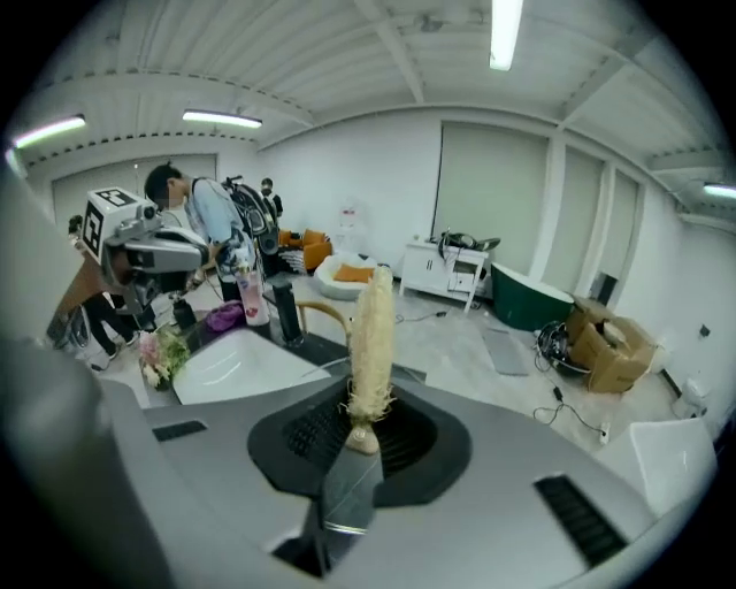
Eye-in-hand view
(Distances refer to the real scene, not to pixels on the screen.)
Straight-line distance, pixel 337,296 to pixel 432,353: 1.41m.
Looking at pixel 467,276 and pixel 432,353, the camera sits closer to pixel 432,353.
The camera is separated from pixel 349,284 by 2.32m.
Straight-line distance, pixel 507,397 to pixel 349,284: 2.10m.
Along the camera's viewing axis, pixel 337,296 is 2.32m out.
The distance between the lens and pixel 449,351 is 1.53m.
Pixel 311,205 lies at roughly 3.17m from the camera.
